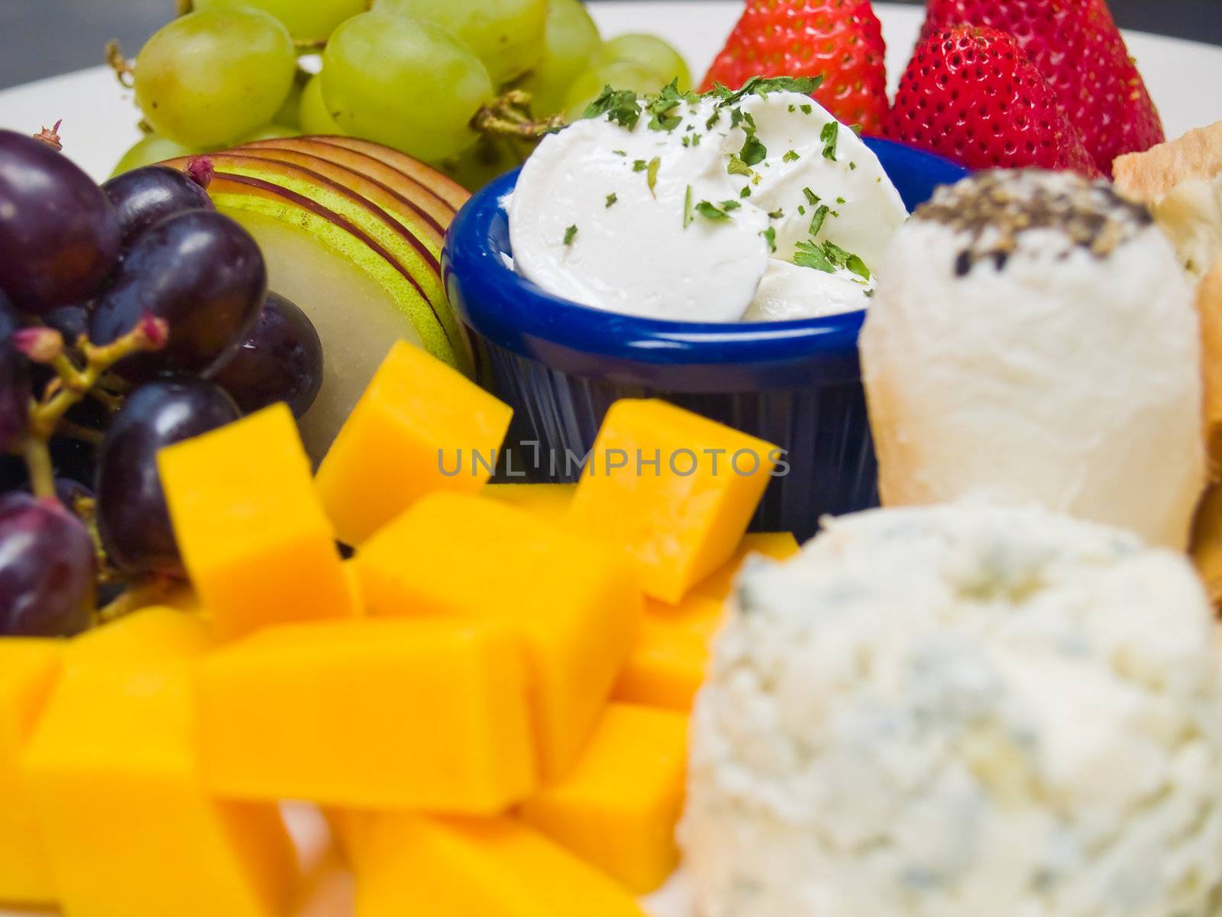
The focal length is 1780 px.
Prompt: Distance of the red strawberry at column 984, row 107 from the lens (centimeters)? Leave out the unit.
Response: 27.8

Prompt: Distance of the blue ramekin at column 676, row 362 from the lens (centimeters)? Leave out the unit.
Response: 22.7

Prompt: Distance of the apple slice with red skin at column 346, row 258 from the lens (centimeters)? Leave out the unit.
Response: 25.8

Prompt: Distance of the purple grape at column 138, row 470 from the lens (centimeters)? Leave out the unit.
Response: 20.9

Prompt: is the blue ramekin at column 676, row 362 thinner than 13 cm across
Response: Yes

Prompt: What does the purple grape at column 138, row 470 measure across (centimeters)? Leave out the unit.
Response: 1.8

